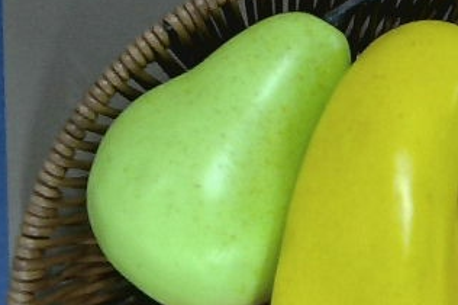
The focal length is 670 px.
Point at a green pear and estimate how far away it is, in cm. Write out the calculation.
Location: (197, 161)
Endpoints: (157, 300), (250, 26)
Size in the image = sqrt((250 - 157)^2 + (300 - 26)^2) = 289 px
Actual size ≈ 7.9 cm
Depth = focal length * actual size / size in the image = 670 * 7.9 / 289 = 18.3 cm
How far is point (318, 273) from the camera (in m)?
0.15
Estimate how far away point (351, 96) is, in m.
0.17
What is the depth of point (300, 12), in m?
0.20
